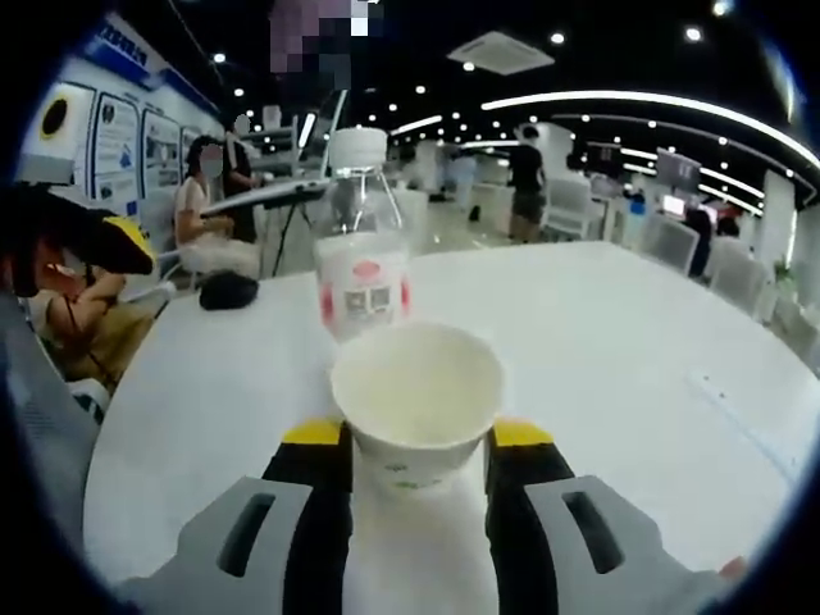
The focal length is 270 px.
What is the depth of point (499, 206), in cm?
419.7
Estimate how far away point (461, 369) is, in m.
0.111
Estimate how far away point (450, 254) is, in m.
0.516
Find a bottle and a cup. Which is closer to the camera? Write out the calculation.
Bottle: pixel (363, 246), depth ≈ 13.6 cm
Cup: pixel (417, 385), depth ≈ 10.8 cm
Depths: 10.8 < 13.6
Closer: cup
